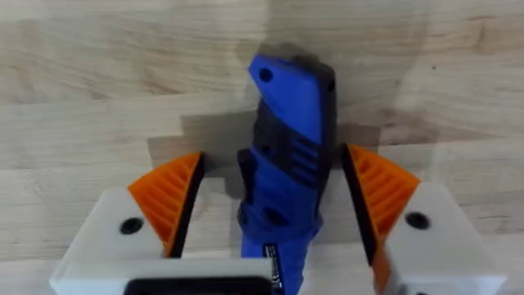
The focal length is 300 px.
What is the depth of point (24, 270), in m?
0.25
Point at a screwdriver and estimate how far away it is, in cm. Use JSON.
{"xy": [286, 156], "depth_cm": 16.4}
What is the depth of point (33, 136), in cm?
19.3
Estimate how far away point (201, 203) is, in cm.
22.3
